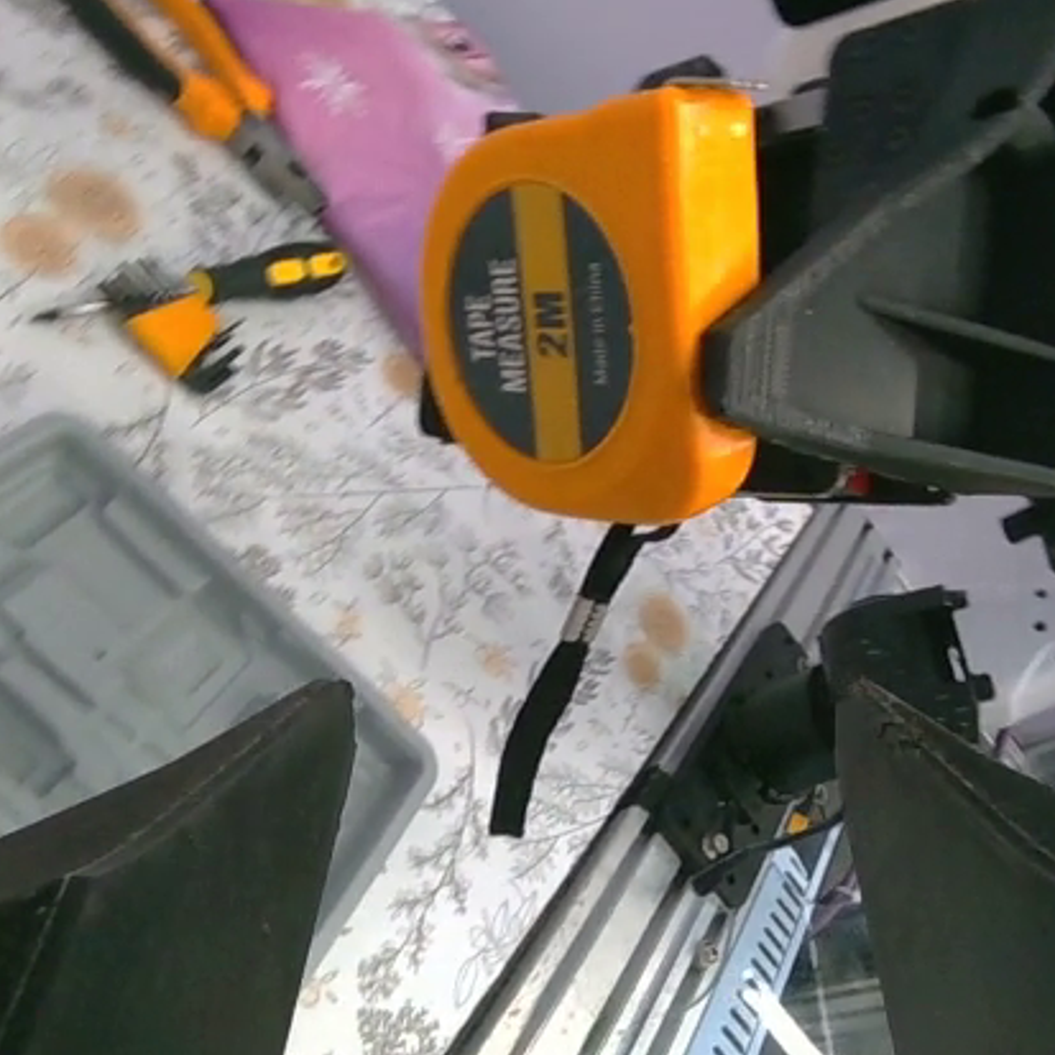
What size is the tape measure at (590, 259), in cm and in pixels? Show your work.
Real span ~ 5.6 cm
Opposite edges: (590, 111), (590, 517)
Span in pixels = 517 - 111 = 406 px
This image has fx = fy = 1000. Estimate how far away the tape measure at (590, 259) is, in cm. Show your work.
Depth = focal length * real span / span in pixels = 1000 * 5.6 / 406 = 13.8 cm
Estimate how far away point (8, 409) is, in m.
0.368
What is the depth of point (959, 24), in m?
0.195
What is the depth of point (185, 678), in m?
0.365
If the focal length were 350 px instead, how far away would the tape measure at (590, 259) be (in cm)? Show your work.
Depth = focal length * real span / span in pixels = 350 * 5.6 / 406 = 4.8 cm
